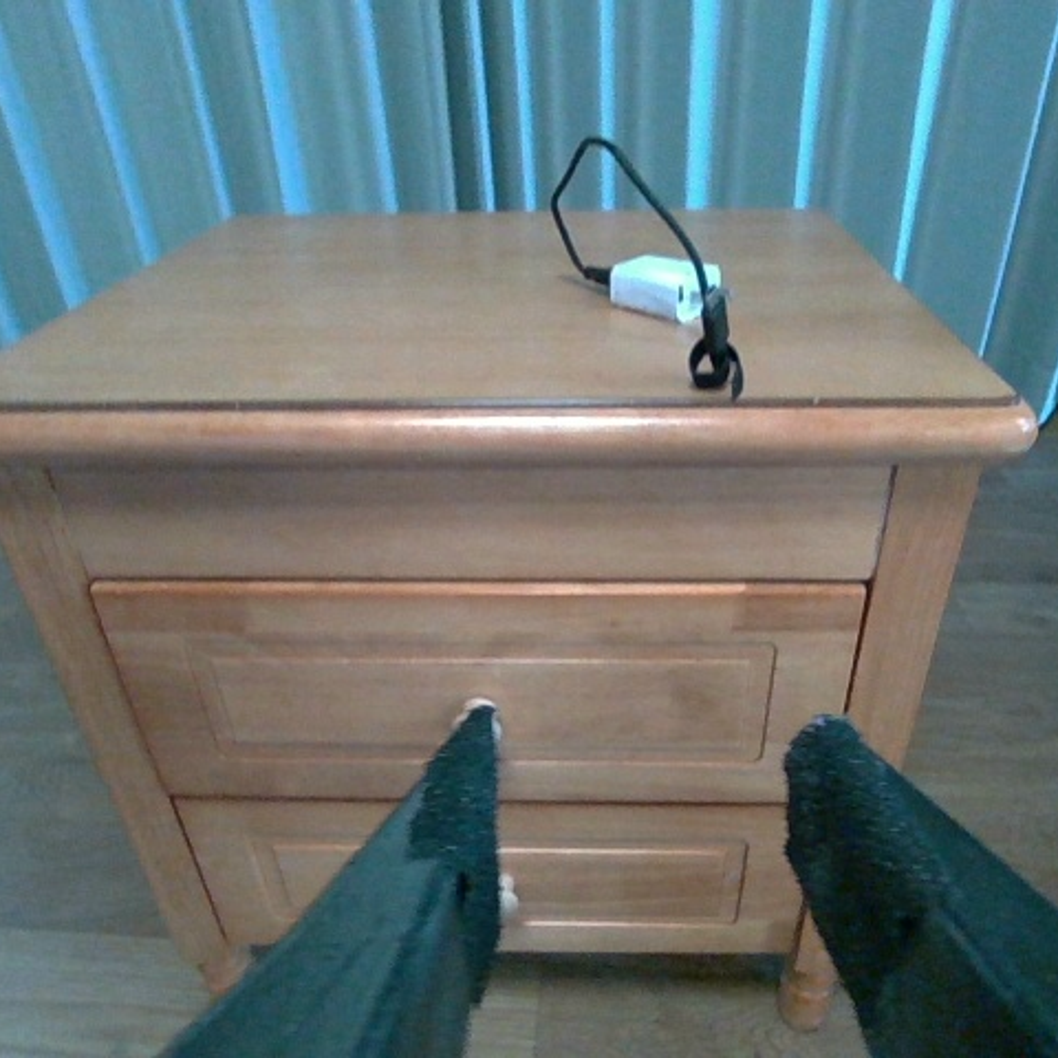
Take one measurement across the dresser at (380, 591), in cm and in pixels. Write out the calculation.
Actual span ~ 44.1 cm
Endpoints: (12, 568), (938, 626)
Apparent span = sqrt((938 - 12)**2 + (626 - 568)**2) = 928 px
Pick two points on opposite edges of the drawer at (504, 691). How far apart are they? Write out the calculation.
Actual span ~ 36.7 cm
Endpoints: (126, 690), (844, 693)
Apparent span = sqrt((844 - 126)**2 + (693 - 690)**2) = 718 px
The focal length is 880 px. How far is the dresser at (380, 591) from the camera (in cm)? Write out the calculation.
Distance = focal length * actual span / apparent span = 880 * 44.1 / 928 = 41.8 cm
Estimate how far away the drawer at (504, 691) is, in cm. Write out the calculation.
Distance = focal length * actual span / apparent span = 880 * 36.7 / 718 = 45.0 cm
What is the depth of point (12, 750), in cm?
89.1
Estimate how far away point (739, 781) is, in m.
0.474
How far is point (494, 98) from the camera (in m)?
1.218
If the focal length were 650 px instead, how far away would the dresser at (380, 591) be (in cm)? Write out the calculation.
Distance = focal length * actual span / apparent span = 650 * 44.1 / 928 = 30.9 cm
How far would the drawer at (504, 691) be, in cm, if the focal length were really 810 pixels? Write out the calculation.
Distance = focal length * actual span / apparent span = 810 * 36.7 / 718 = 41.4 cm
